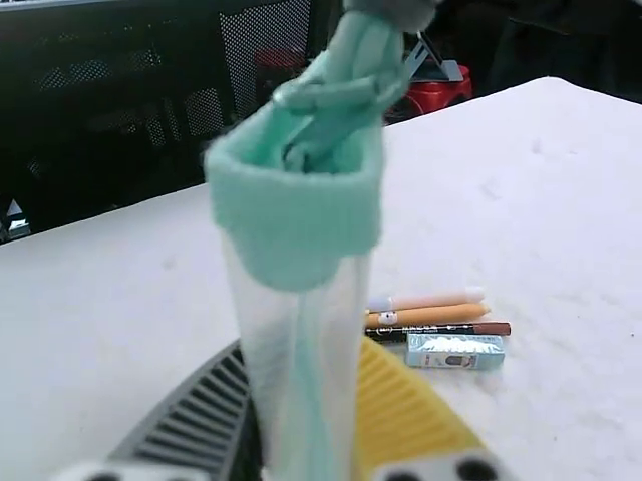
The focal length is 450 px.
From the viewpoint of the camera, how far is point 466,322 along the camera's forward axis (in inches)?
12.31

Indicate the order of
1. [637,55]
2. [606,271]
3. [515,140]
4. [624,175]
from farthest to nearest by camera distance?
[637,55], [515,140], [624,175], [606,271]

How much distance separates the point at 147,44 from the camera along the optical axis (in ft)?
1.541

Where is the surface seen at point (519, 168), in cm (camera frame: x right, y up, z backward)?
(20.7, 7.7, -47.6)

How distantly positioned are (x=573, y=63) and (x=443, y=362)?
1.357 meters

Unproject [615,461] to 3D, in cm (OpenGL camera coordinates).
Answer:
(15.3, -11.4, -23.4)

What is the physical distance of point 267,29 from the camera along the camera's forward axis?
1.783ft

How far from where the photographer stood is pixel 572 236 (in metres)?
0.383

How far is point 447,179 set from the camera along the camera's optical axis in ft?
1.534

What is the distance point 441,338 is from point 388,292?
0.067 meters

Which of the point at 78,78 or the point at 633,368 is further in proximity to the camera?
the point at 78,78

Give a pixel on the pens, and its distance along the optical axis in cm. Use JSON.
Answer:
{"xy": [431, 314], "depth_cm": 31.1}

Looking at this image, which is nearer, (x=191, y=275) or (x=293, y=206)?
(x=293, y=206)

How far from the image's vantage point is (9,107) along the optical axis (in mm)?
470

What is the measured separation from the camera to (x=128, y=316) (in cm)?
34.0

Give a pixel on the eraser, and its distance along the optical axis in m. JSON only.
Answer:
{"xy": [453, 349], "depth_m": 0.278}

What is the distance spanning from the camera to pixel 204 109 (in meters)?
0.584

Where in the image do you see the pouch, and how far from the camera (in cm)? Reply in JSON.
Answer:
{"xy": [292, 200], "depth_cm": 10.5}

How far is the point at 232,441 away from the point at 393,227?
0.318 m

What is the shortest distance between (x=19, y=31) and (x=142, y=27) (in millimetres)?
106
